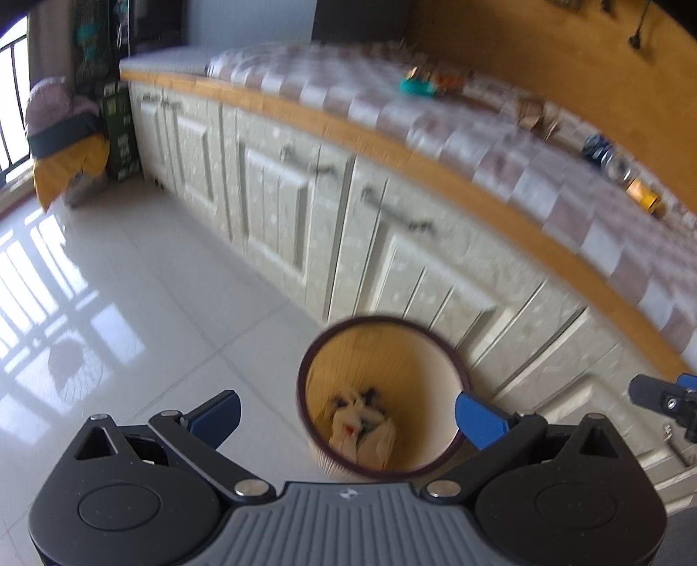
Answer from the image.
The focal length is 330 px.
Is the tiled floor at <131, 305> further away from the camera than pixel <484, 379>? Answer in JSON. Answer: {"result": true}
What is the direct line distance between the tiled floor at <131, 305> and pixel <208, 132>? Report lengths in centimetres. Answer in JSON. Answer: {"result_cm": 49.2}
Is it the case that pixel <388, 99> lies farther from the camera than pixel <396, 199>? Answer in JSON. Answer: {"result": false}
